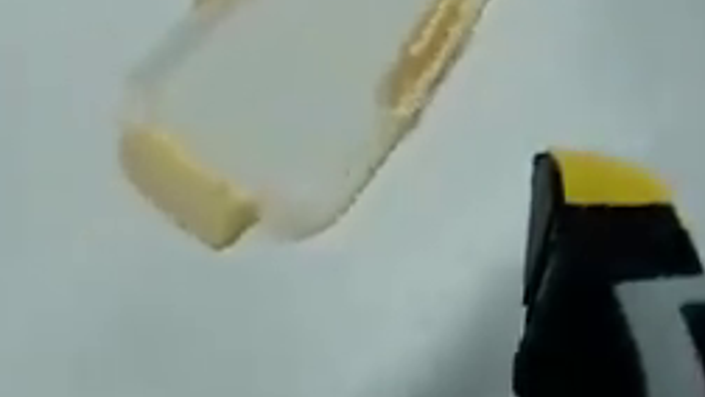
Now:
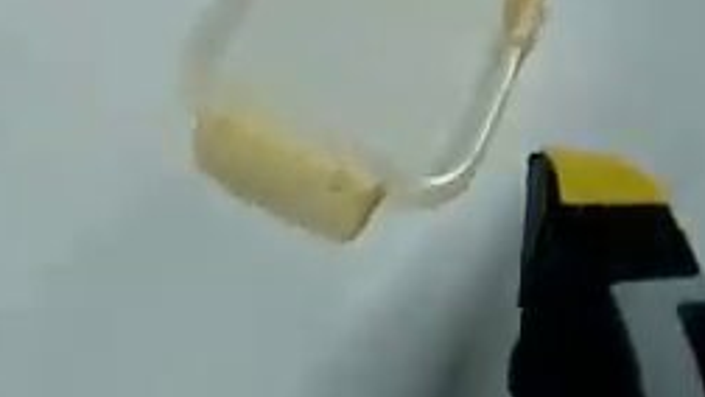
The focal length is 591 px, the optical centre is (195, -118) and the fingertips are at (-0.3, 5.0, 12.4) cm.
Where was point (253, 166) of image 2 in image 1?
[161, 175]
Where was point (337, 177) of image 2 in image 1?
[219, 192]
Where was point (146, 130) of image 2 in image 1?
[87, 137]
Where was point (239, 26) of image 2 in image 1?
[179, 64]
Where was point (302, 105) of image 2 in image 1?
[212, 135]
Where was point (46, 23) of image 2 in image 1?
[27, 39]
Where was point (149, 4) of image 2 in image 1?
[114, 35]
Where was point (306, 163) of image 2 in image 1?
[200, 178]
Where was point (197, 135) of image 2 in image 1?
[122, 144]
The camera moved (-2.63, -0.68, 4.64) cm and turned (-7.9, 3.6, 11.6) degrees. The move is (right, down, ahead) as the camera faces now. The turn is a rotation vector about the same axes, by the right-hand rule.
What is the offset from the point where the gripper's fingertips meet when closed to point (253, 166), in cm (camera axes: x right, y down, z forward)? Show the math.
Same point in image 1: (161, 175)
Lens distortion: significant, but it mostly cancels in the depth
Without the rotation = (161, 175) rotated by (7.9, -3.6, -11.6) degrees = (175, 85)
Shift in y = 85 - 166 = -81 px
Pixels from centre = 85 - (-118) = 203 px
Depth = (focal length × move down - pixels from centre × move ahead) / shift = (591 × (-0.68) - 203 × 4.64) / (-81) = (-401.88 - 941.92) / (-81) = -1343.8 / (-81) = 16.6 cm
Right of the camera ≈ 1.7 cm
Down from the camera ≈ 8.8 cm
From the fingertips = (right, down, depth) - fingertips = (1.7, 8.8, 16.6) - (-0.3, 5.0, 12.4) = (2.0, 3.8, 4.2) cm
Between the fingers? no
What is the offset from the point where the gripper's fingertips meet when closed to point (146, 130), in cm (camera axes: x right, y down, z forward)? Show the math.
Same point in image 1: (87, 137)
Lens distortion: too large to triangulate
Estimated depth ≈ 20.0 cm
Right of the camera ≈ -1.8 cm
Down from the camera ≈ 8.9 cm
From the fingertips = (right, down, depth) - fingertips = (-1.8, 8.9, 20.0) - (-0.3, 5.0, 12.4) = (-1.5, 3.9, 7.6) cm
Between the fingers? no
